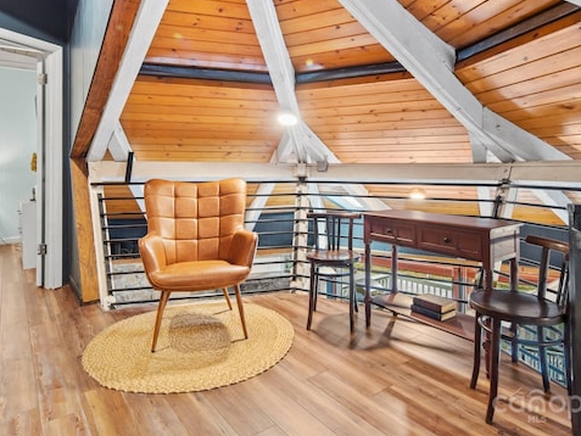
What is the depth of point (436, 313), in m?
2.334
